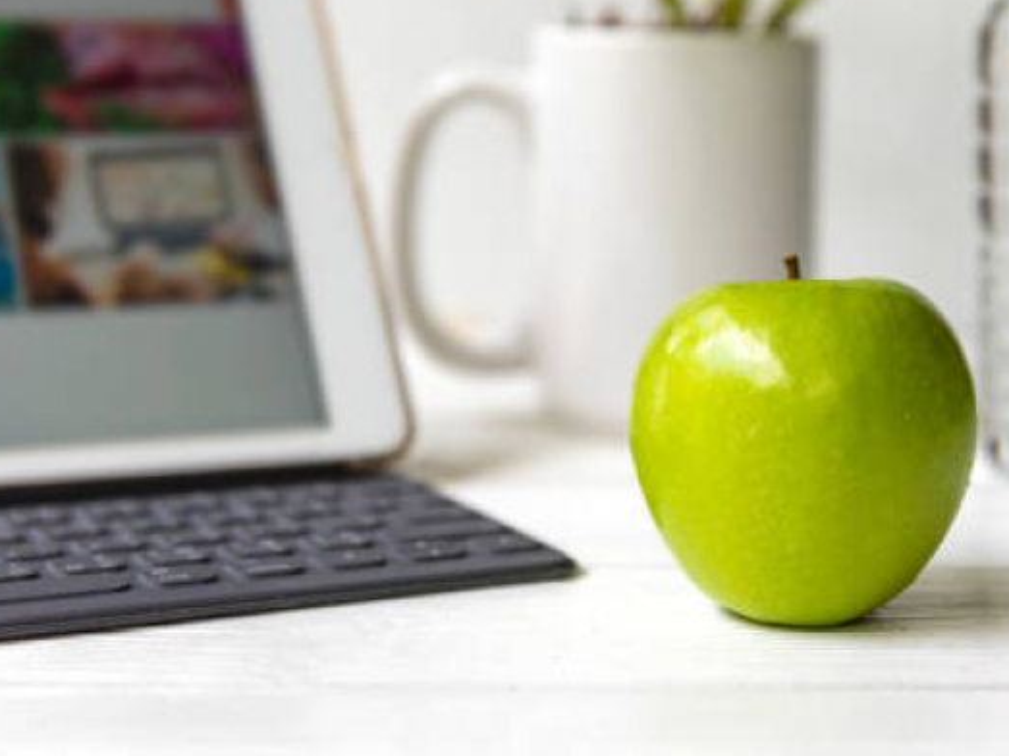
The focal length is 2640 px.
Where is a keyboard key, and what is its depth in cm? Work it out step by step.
Location: (448, 531)
Endpoints: (396, 537), (500, 529)
Size in the image = sqrt((500 - 396)^2 + (537 - 529)^2) = 104 px
Physical size ≈ 2.4 cm
Distance = focal length * physical size / size in the image = 2640 * 2.4 / 104 = 60.9 cm
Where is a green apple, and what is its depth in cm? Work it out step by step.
Location: (805, 442)
Endpoints: (759, 620), (844, 284)
Size in the image = sqrt((844 - 759)^2 + (620 - 284)^2) = 347 px
Physical size ≈ 7.0 cm
Distance = focal length * physical size / size in the image = 2640 * 7.0 / 347 = 53.3 cm
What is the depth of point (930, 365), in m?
0.54
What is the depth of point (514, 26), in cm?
92.2
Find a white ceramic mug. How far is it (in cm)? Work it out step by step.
Location: (627, 193)
Endpoints: (450, 363), (793, 39)
Size in the image = sqrt((793 - 450)^2 + (363 - 39)^2) = 472 px
Physical size ≈ 13.3 cm
Distance = focal length * physical size / size in the image = 2640 * 13.3 / 472 = 74.4 cm
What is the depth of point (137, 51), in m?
0.71
